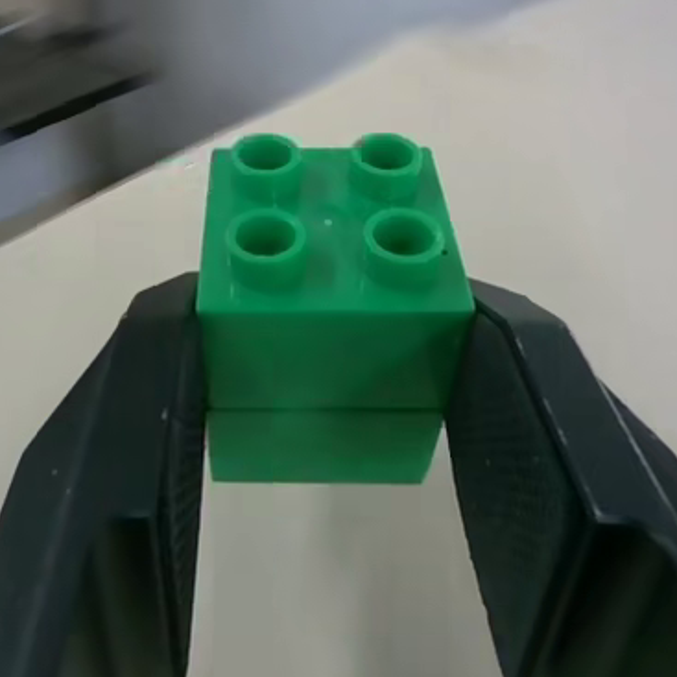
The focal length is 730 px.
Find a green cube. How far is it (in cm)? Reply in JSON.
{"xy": [329, 292], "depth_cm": 8.3}
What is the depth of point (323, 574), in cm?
11.4
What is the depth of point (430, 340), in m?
0.083
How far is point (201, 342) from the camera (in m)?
0.084
